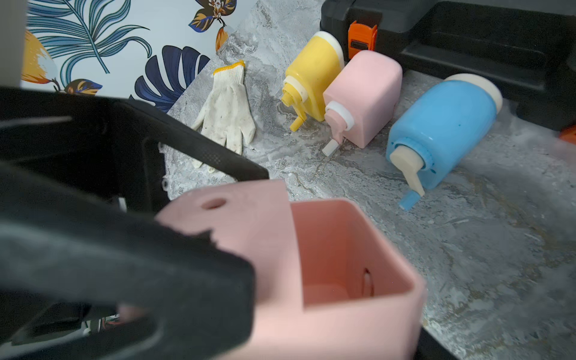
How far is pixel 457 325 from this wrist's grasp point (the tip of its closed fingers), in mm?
187

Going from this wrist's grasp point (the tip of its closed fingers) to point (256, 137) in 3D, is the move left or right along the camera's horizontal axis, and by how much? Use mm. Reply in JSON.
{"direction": "left", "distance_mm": 39}

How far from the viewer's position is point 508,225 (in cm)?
18.2

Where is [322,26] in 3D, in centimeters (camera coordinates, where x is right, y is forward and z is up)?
(6.1, 28.6, 19.8)

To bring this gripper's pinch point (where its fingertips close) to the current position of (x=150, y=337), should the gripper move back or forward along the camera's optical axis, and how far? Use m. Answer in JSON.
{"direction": "back", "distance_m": 0.056}

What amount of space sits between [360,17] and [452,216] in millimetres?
230

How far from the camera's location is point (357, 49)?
0.26 metres

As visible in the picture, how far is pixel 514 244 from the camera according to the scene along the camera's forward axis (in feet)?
0.58

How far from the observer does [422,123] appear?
0.525ft

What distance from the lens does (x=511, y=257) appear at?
175 mm

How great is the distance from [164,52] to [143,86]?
8.6 centimetres

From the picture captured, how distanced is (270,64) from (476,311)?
40.7 centimetres

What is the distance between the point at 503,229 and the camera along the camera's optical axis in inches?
7.18

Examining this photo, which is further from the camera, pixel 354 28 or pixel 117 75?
pixel 117 75

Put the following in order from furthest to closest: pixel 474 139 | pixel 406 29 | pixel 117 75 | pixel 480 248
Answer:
pixel 117 75 > pixel 406 29 > pixel 480 248 > pixel 474 139

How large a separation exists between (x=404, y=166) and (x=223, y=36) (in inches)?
20.62

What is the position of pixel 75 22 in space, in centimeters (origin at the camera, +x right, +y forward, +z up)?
(-35.8, 35.2, 25.1)

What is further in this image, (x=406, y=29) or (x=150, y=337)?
(x=406, y=29)

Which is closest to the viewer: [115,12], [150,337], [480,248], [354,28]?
[150,337]

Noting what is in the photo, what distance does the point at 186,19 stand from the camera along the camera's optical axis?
0.45 meters

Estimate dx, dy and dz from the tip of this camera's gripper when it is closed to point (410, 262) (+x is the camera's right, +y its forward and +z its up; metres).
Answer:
(0.131, 0.105, -0.029)

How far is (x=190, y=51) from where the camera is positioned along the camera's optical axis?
18.97 inches

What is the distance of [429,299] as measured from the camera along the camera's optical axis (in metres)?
0.19

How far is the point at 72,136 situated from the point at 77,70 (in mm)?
448

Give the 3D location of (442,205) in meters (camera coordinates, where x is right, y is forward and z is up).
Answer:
(0.166, 0.205, -0.028)

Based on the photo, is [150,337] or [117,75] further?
[117,75]

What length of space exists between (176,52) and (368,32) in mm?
428
